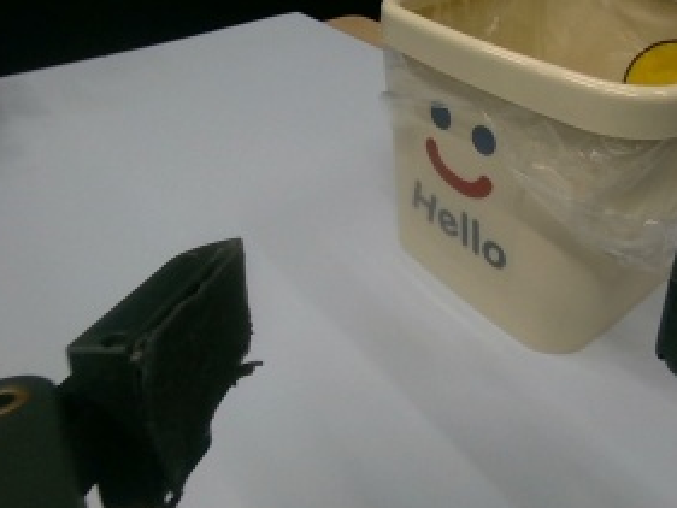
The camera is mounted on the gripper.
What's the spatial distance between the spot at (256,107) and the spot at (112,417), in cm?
45.7
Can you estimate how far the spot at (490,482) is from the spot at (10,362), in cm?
24.5
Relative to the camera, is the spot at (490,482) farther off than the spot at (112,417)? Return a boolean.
True
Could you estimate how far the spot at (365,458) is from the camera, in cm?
23.2
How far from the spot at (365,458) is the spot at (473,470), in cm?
4.8
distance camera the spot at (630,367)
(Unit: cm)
25.4
